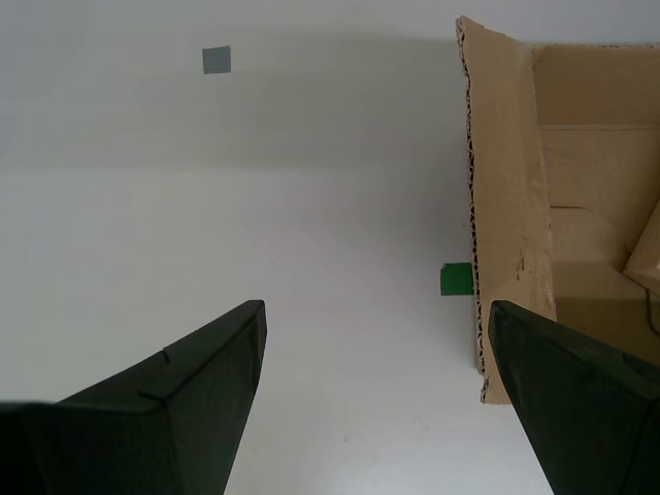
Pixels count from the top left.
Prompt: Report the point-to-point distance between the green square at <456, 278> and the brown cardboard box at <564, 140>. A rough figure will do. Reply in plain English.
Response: roughly 0.14 m

